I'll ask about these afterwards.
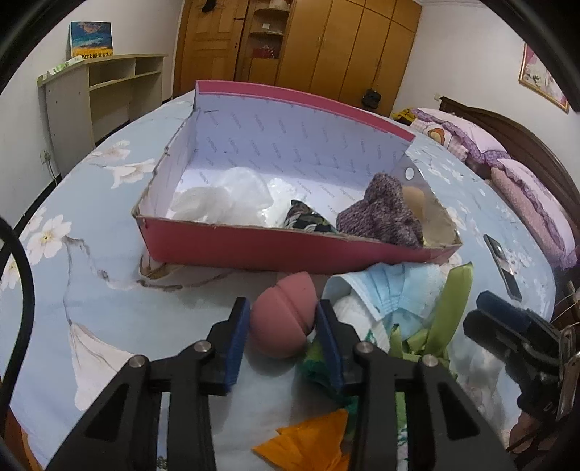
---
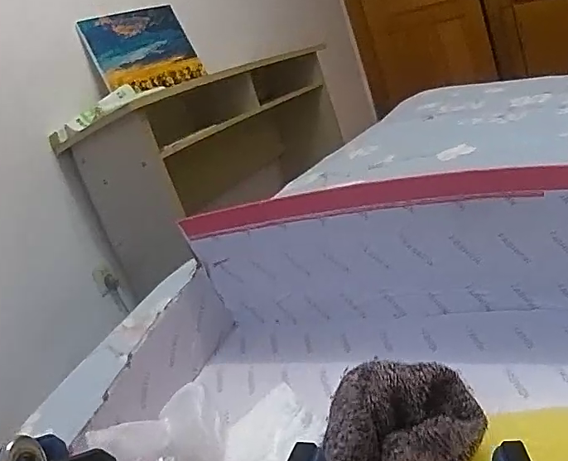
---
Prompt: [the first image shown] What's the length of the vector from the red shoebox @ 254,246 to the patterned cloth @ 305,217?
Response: 1.6 inches

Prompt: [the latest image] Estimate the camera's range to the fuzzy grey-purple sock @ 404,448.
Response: 5.8 inches

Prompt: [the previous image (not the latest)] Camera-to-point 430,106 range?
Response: 67.4 inches

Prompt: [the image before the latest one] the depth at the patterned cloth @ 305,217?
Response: 5.9 inches

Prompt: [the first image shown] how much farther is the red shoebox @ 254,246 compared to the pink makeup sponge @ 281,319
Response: 1.0 inches

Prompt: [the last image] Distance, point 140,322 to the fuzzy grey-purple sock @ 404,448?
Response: 15.3 inches

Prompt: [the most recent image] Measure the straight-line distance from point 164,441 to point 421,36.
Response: 133.6 inches

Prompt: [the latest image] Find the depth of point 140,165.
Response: 55.6 inches

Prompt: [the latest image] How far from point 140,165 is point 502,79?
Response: 98.3 inches

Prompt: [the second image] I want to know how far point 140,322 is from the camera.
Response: 19.2 inches

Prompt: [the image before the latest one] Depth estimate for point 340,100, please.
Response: 91.7 inches

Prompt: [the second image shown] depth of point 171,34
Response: 76.1 inches

